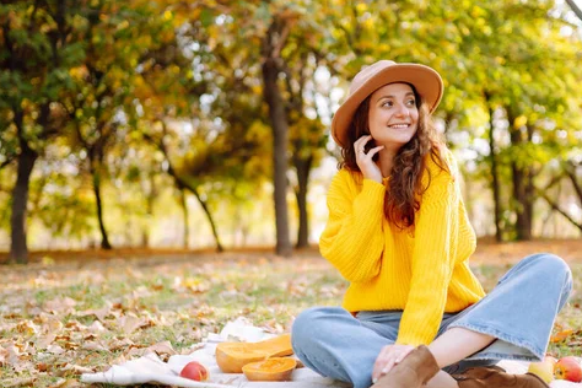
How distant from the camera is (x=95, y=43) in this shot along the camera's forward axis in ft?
40.7

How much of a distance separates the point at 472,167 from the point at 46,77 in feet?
53.5

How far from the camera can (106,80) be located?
15.5 metres

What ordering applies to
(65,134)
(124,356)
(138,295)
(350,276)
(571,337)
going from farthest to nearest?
(65,134)
(138,295)
(571,337)
(124,356)
(350,276)

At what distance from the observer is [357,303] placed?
130 inches

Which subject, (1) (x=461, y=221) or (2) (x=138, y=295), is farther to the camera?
(2) (x=138, y=295)

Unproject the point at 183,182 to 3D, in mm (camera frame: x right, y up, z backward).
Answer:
(-3631, 395, -20511)

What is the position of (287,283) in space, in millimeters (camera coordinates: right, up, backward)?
(-39, -1178, -7978)

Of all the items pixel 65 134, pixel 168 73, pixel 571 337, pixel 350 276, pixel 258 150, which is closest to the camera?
pixel 350 276

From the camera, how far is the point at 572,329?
4.59m

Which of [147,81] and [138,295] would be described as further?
[147,81]

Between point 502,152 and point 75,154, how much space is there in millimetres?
14355

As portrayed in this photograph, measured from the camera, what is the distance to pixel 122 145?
2211 cm

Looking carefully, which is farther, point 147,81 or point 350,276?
point 147,81

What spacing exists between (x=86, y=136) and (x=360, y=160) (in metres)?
17.7

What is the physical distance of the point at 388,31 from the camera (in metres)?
12.6

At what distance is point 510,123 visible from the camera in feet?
60.3

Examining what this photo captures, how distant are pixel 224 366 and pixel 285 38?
10.6 meters

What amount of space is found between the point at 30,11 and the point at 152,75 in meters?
4.27

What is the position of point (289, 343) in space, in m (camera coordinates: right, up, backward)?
(-0.01, -0.93, -3.76)

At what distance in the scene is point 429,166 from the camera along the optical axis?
317 cm

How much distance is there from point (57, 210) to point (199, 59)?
12773mm

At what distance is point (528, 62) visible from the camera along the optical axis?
14.3 meters
